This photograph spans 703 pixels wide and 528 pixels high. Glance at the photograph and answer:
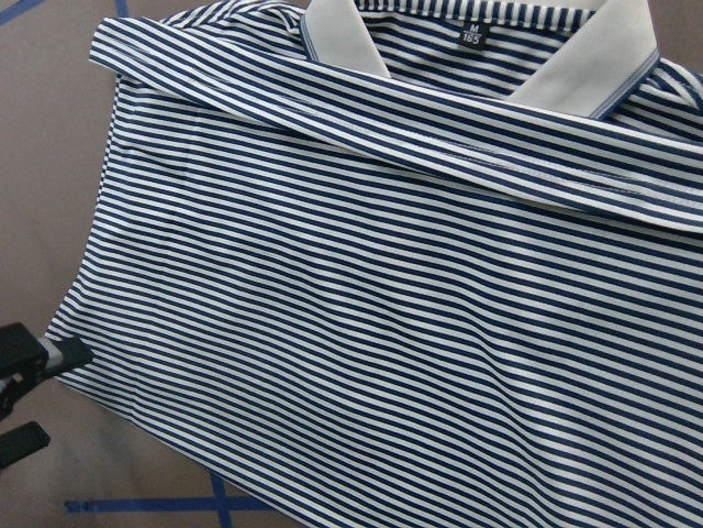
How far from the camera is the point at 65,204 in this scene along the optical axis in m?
0.395

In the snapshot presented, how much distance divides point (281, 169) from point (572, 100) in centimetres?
17.0

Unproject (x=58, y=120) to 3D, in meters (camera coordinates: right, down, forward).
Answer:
(-0.226, -0.109, 0.390)

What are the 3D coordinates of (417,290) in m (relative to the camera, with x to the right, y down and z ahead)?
(0.038, 0.016, 0.293)

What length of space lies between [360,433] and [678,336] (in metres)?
0.185

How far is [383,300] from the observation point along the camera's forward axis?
302mm

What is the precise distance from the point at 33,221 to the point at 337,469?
1.015ft

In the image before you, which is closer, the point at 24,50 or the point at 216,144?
the point at 216,144

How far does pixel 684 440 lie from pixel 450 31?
246 millimetres

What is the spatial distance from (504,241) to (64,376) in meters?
0.357

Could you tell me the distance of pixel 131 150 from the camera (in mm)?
364

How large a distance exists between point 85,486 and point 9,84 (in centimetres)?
33.0

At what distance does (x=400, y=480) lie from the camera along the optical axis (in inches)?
12.36

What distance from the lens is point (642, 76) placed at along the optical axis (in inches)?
9.74

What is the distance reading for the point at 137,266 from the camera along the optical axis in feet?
1.236

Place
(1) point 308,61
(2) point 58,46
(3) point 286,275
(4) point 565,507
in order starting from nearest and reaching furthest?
1. (4) point 565,507
2. (1) point 308,61
3. (3) point 286,275
4. (2) point 58,46

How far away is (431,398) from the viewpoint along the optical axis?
299 mm

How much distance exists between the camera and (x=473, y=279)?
282 mm

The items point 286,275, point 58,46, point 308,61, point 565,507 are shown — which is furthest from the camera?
point 58,46

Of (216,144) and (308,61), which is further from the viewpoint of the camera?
(216,144)

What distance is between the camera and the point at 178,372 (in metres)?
0.371

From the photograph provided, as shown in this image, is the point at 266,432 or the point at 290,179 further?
the point at 266,432

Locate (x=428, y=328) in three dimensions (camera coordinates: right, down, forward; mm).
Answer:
(44, 38, 293)
